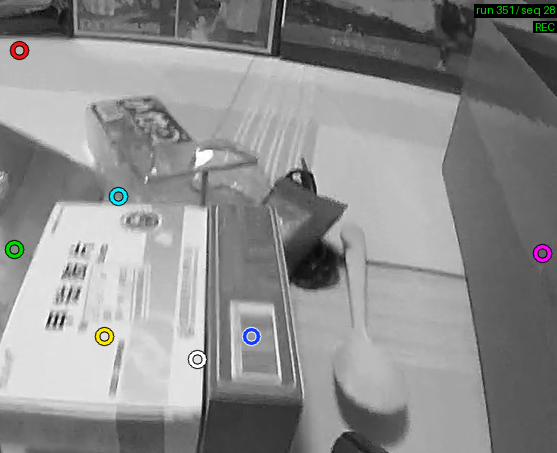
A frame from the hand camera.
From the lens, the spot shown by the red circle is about 54.7 centimeters away.
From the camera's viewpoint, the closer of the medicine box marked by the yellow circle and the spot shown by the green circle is the medicine box marked by the yellow circle.
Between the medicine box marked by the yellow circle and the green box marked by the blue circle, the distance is 4.9 centimeters.
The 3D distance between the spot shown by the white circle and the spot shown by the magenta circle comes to 14.8 centimeters.
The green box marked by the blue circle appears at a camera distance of 19.5 centimeters.
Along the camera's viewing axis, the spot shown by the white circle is 18.6 centimeters out.
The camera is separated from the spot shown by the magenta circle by 23.0 centimeters.
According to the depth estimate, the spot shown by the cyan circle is 30.3 centimeters from the camera.
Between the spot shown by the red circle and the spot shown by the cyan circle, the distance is 34.5 centimeters.
